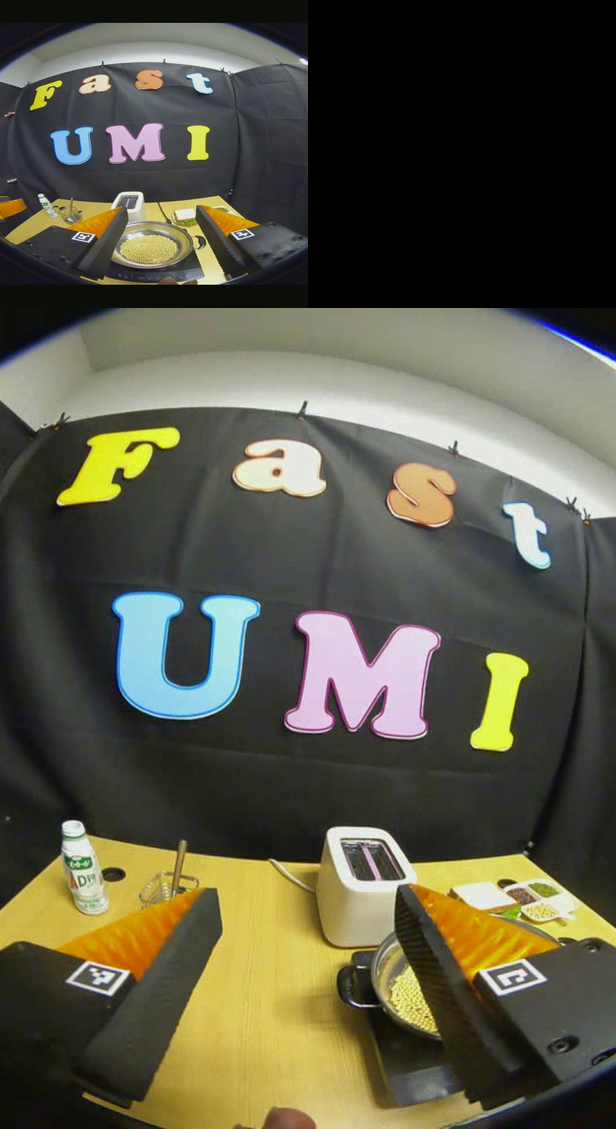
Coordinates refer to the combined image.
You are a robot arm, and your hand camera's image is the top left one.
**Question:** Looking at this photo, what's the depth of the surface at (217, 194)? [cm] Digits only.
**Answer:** 84.4

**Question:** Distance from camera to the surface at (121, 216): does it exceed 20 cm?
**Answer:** No.

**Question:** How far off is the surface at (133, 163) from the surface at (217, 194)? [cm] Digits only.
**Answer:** 65.9

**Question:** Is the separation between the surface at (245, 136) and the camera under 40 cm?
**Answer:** No.

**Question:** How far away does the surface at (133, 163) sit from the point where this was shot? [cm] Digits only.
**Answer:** 75.5

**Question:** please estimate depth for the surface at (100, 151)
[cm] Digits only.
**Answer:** 72.8

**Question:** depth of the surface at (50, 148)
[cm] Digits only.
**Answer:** 68.7

